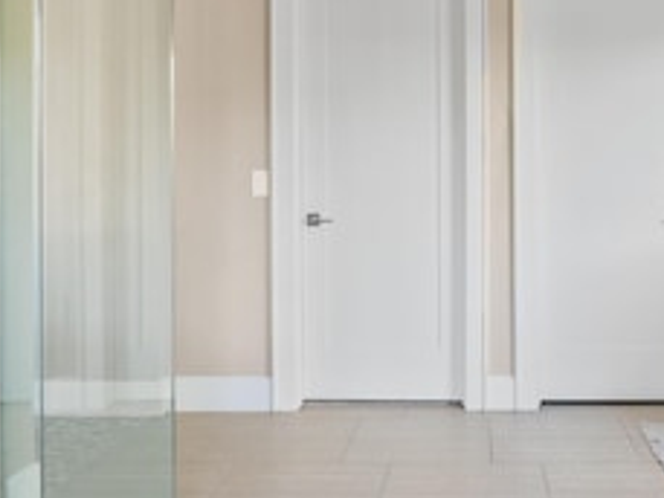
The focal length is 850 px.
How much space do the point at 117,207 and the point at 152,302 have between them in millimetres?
321

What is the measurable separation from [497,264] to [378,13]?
4.13ft

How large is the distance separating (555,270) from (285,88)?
146 cm

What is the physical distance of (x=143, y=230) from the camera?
2.39 metres

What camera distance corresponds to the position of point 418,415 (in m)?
3.78

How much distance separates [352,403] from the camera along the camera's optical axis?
3978mm

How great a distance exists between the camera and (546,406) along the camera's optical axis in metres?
3.80

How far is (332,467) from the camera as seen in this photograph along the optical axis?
10.6ft

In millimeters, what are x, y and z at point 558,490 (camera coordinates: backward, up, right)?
(-2882, -813, 779)

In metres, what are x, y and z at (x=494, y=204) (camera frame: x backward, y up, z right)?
(-3.73, 0.20, 0.74)

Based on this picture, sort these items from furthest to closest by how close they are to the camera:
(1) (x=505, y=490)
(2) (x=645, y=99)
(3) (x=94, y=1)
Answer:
(2) (x=645, y=99) → (1) (x=505, y=490) → (3) (x=94, y=1)

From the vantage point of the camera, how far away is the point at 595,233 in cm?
371

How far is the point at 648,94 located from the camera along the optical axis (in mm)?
3620

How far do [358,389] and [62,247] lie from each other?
2176mm

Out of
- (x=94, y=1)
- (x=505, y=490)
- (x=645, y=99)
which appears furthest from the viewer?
(x=645, y=99)

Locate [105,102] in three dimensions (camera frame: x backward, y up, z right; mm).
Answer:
(-2181, 368, -540)

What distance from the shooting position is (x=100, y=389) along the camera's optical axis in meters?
2.21

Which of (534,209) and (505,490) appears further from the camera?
(534,209)

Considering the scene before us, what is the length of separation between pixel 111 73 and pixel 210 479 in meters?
1.62

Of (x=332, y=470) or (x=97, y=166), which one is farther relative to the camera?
(x=332, y=470)

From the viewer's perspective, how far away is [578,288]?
375 cm

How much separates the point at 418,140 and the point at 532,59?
63cm

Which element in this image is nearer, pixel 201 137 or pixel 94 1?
pixel 94 1
